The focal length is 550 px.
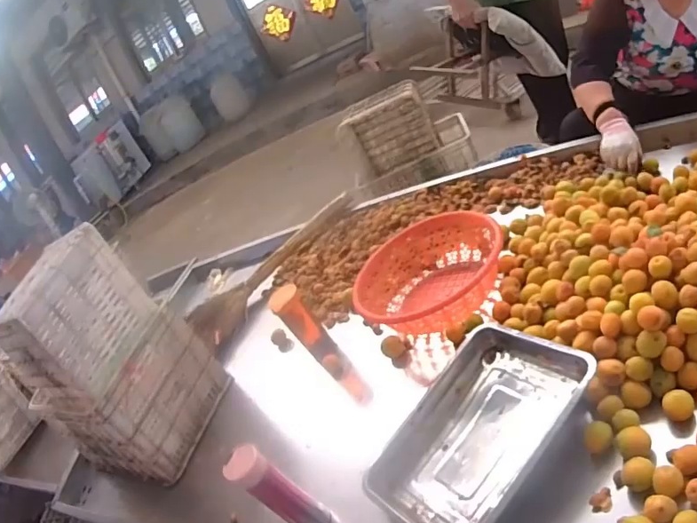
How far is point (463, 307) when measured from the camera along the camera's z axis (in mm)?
960

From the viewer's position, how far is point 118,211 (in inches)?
214.06

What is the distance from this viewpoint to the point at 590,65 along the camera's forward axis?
44.84 inches

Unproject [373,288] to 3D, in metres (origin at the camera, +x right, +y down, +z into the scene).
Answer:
(0.056, 0.060, 1.201)

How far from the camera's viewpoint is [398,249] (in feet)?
4.114

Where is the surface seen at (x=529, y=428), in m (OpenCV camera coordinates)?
(0.249, 0.240, 0.719)

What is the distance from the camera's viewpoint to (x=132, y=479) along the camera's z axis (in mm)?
1294

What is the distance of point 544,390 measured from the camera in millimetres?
743

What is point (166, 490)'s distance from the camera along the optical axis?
1188mm

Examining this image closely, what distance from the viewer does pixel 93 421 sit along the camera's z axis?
3.556ft

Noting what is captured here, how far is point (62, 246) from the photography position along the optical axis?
1092mm
